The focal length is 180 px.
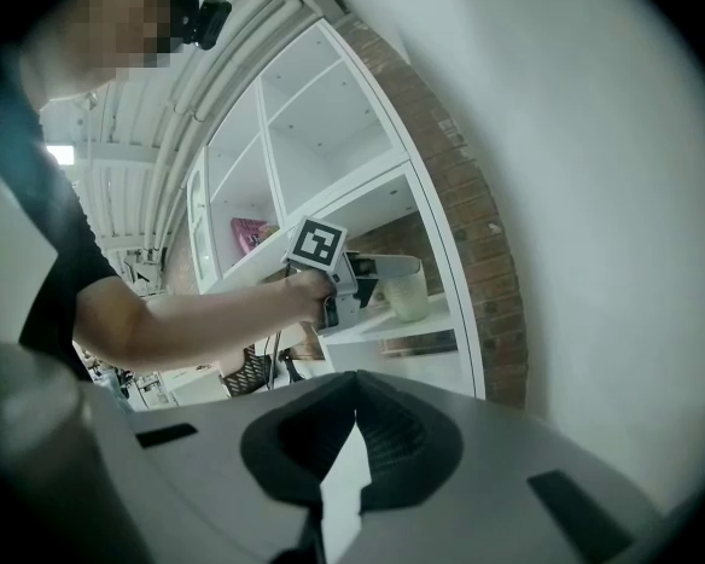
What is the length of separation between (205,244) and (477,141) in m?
0.994

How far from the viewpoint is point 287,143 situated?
0.431m

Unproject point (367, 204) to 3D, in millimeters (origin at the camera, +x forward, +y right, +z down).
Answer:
(332, 28, -148)

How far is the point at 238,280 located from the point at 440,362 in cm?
79.9

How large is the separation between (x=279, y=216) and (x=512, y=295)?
0.658 metres

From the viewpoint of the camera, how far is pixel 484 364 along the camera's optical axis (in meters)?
0.474

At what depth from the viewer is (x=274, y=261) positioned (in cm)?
59.4

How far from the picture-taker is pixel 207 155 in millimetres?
594

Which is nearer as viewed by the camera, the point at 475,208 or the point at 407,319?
the point at 407,319

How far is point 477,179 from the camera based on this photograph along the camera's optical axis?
1.410 feet

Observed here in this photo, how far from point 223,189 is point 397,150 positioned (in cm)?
64.1

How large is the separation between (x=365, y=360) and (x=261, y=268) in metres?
0.481

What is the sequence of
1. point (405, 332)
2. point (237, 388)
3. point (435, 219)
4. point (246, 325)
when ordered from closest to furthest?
point (246, 325) < point (435, 219) < point (405, 332) < point (237, 388)

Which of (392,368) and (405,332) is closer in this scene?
(405,332)

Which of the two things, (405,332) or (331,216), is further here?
(331,216)

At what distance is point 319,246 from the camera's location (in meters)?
0.227

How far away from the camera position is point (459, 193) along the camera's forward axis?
18.21 inches

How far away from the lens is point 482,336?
18.67 inches

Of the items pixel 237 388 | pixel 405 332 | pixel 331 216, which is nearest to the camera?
pixel 405 332

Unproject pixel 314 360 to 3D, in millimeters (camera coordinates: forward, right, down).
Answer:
(740, -165, 337)

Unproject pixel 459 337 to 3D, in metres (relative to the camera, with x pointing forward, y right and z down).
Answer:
(0.242, 0.159, 0.083)

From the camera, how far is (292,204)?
1.297ft

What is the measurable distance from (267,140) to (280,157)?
0.068 metres
